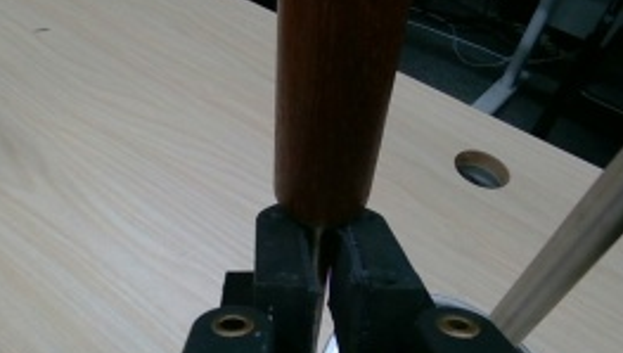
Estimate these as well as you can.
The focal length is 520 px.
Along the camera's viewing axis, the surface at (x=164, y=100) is 47.3 cm out.
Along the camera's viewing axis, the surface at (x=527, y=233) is 42.2 cm out.
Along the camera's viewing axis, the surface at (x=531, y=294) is 22.2 cm out.
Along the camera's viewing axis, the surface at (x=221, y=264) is 35.1 cm out.
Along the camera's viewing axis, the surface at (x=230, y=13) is 60.9 cm out.
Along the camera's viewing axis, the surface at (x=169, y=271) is 33.9 cm out.
